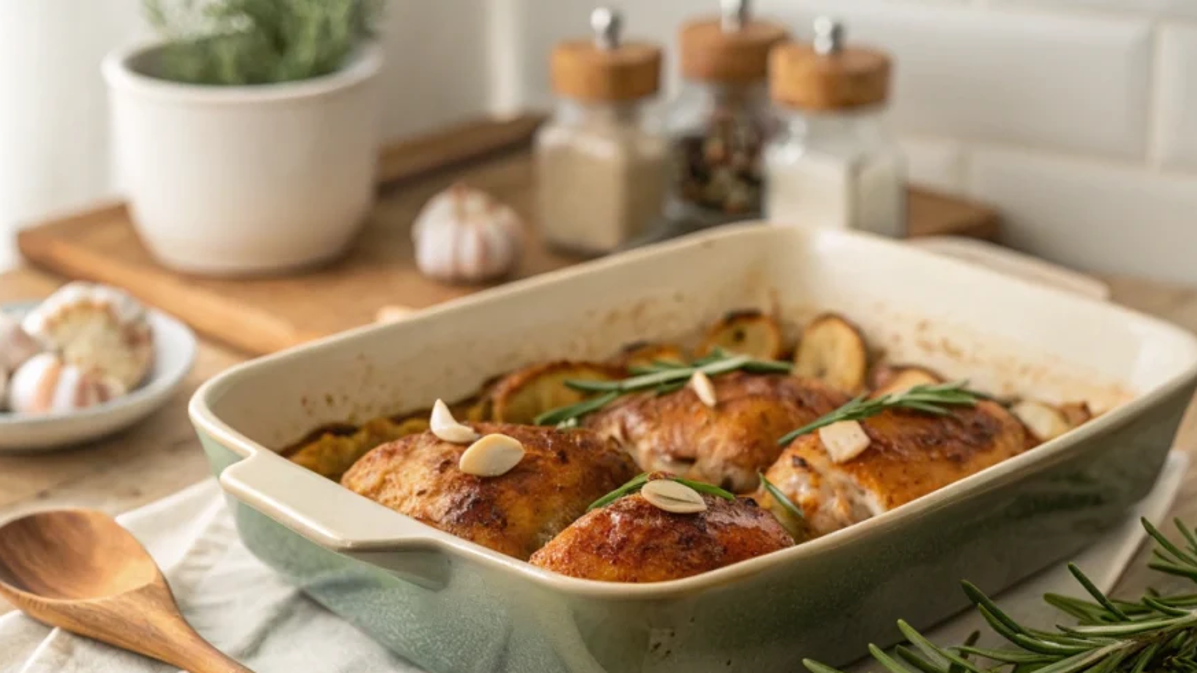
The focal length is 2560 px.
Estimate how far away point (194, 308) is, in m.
1.087
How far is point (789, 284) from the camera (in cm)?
97.1
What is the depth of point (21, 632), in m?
0.801
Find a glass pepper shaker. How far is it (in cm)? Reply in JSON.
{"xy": [601, 142], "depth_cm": 113.0}
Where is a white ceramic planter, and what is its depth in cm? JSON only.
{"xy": [245, 164], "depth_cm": 106.9}
